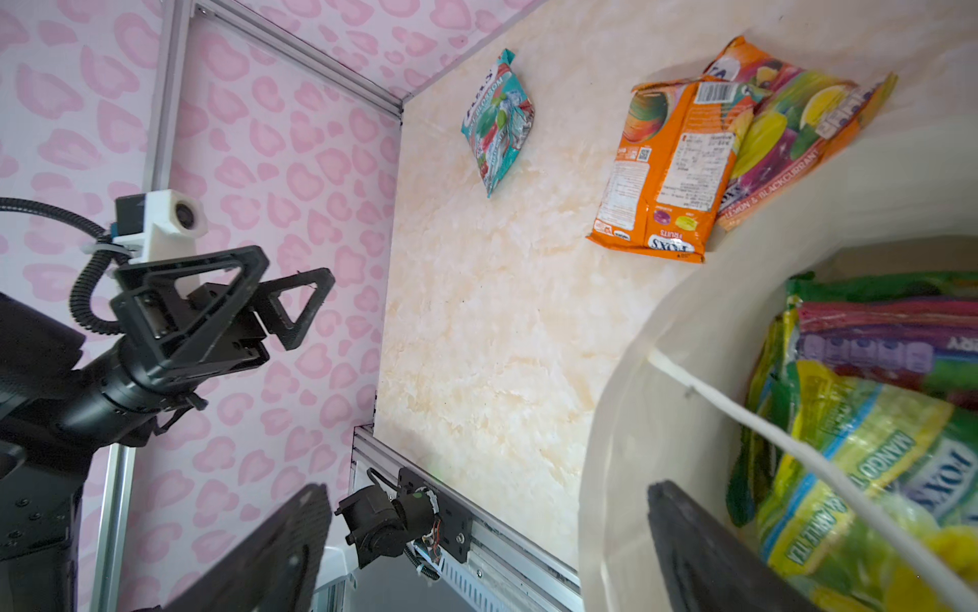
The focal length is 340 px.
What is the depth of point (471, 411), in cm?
53.9
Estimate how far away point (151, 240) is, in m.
0.255
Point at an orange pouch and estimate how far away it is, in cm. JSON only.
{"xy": [687, 122], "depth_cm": 30.9}
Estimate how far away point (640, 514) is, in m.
0.147
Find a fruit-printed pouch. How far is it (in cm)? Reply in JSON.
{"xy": [497, 124], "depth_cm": 49.8}
